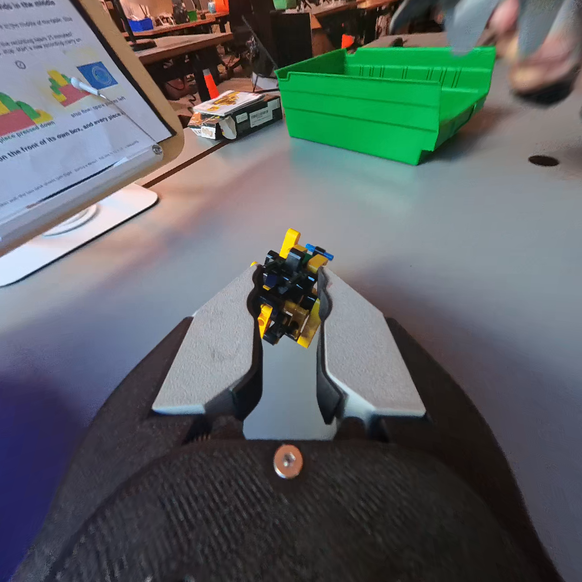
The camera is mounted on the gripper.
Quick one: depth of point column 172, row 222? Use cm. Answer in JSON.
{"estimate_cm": 33.5}

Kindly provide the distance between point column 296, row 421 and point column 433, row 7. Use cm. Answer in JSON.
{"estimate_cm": 31.3}

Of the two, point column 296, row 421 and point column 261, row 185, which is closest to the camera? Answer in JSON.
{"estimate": "point column 296, row 421"}

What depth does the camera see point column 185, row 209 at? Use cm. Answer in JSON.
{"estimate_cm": 35.3}

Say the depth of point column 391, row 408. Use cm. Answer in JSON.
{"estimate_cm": 6.4}

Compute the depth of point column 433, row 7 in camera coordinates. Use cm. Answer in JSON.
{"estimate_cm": 17.8}

